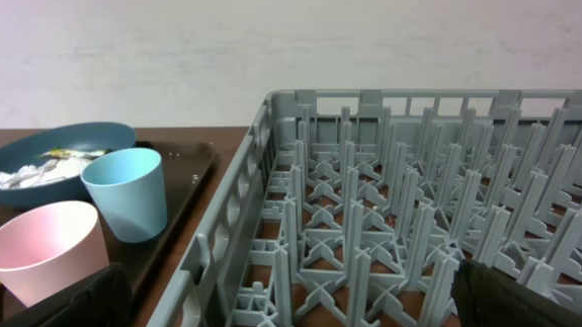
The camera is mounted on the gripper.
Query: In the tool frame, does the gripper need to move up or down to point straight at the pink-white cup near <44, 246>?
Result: down
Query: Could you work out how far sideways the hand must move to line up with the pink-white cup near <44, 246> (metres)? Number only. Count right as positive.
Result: -0.205
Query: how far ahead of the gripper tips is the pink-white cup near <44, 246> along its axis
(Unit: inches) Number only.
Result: 5.9
